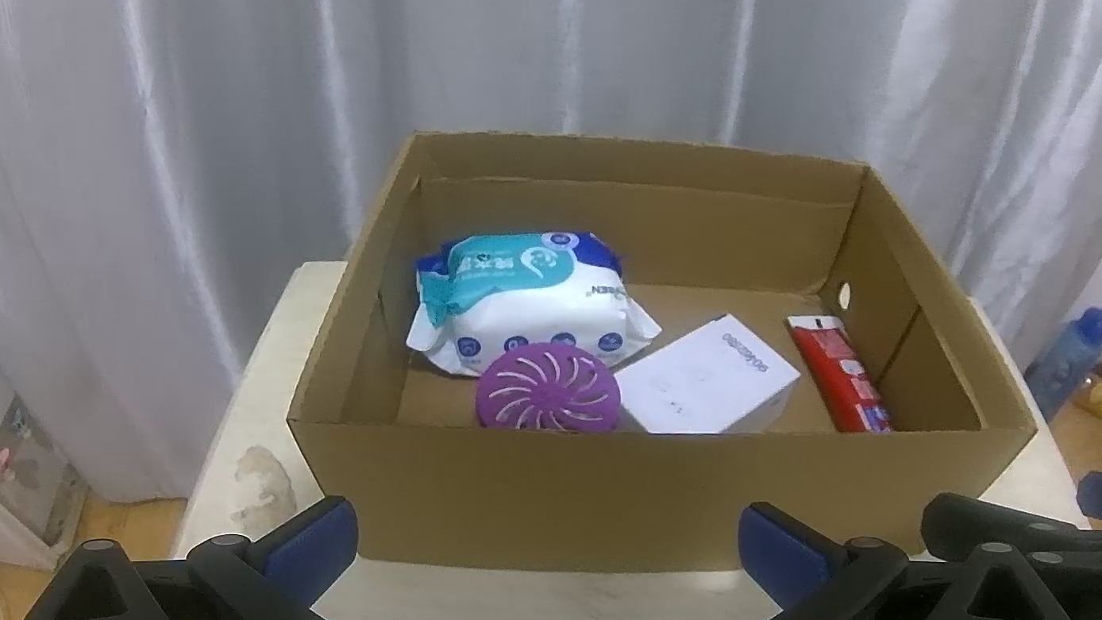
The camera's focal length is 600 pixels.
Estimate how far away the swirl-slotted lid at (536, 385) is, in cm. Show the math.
Real span ≈ 6.5 cm
Endpoints: (477, 383), (619, 390)
Span in the image = √((619 - 477)² + (390 - 383)²) = 142 px
Depth = focal length · real span / span in the image = 600 · 6.5 / 142 = 27.5 cm
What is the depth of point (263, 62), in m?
0.41
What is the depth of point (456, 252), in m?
0.33
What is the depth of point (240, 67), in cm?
39.3
